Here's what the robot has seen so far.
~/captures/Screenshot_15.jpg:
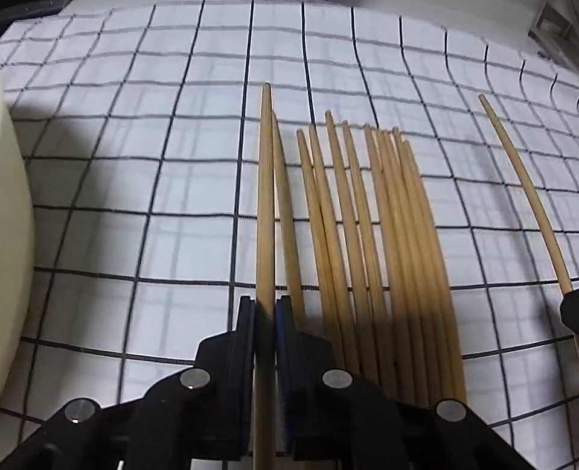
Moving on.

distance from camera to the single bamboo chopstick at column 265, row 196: 0.154 metres.
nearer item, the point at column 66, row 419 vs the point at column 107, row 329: The point at column 66, row 419.
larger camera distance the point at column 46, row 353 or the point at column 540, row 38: The point at column 540, row 38.
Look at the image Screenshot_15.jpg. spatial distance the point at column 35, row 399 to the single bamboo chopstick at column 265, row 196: 0.143 metres.
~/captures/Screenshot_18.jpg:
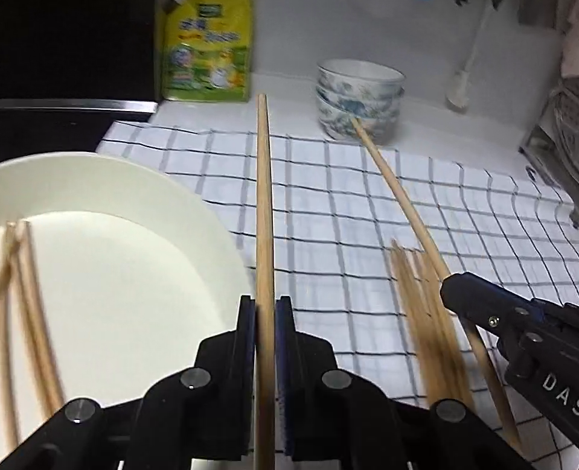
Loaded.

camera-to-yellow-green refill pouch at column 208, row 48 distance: 0.479 metres.
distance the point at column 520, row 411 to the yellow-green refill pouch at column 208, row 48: 0.580 metres.
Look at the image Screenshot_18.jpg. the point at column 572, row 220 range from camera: 0.486 metres.
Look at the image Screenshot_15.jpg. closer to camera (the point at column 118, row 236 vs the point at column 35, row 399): The point at column 35, row 399.
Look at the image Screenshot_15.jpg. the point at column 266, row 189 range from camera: 0.156 metres.
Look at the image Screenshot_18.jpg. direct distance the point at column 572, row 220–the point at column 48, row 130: 0.818 metres.
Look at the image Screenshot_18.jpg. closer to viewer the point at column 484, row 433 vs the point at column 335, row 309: The point at column 484, row 433.
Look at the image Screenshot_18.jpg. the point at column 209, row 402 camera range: 0.078 metres.
